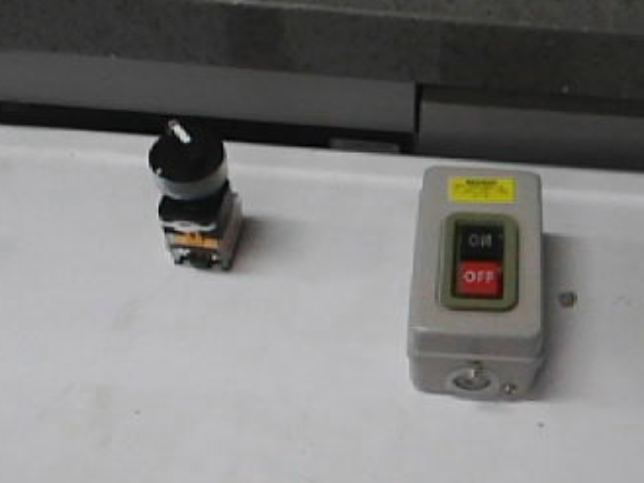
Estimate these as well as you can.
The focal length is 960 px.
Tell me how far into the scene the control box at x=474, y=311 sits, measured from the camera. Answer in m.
0.409 m
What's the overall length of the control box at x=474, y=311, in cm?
10.8 cm
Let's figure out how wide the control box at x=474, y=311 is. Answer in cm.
5.6 cm
